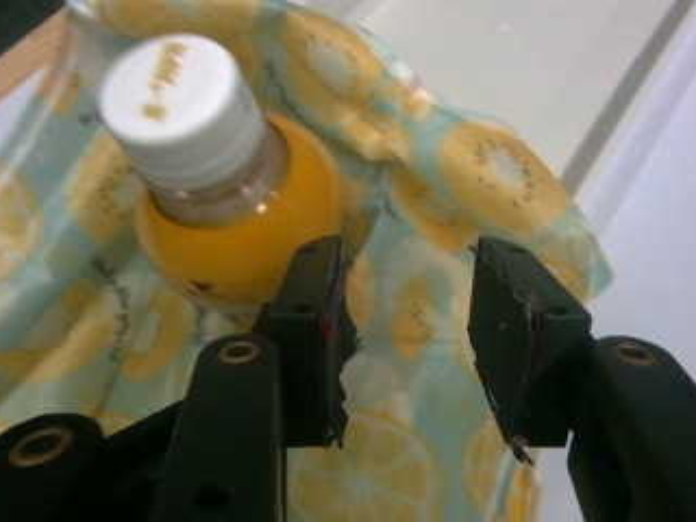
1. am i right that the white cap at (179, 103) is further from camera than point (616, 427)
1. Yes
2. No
1. Yes
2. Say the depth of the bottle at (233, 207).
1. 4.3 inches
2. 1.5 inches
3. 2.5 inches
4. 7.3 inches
1. 4.3 inches
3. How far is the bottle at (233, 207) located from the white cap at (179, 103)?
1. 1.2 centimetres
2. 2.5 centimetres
2. 2.5 centimetres
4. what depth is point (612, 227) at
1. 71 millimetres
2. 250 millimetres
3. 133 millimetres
2. 250 millimetres
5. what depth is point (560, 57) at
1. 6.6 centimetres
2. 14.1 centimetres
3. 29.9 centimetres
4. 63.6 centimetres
3. 29.9 centimetres
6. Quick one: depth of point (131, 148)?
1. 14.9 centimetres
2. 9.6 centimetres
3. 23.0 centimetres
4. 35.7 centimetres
2. 9.6 centimetres
